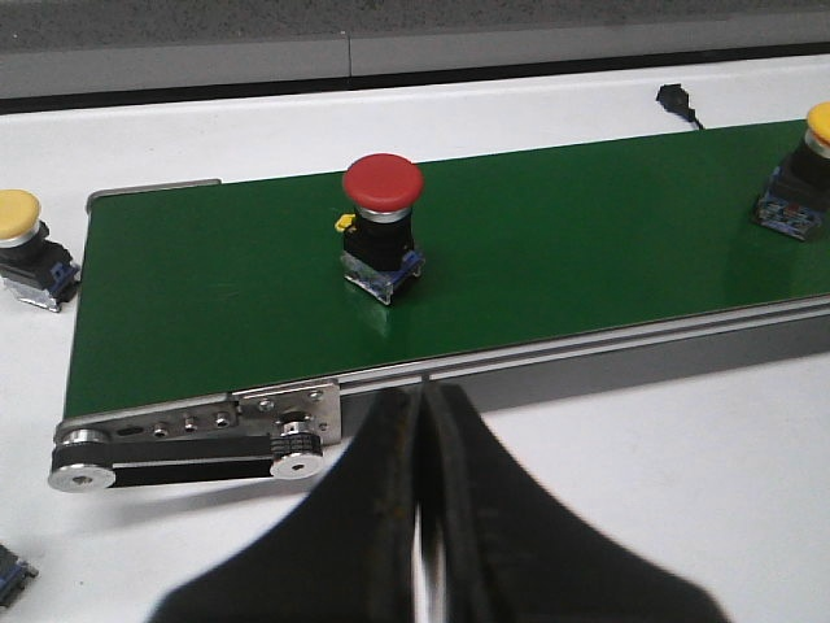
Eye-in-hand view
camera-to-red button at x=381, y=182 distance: 29.4 centimeters
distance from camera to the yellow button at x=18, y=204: 37.5 centimeters
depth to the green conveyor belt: 34.8 centimeters
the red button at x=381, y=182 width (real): 3.7 centimeters
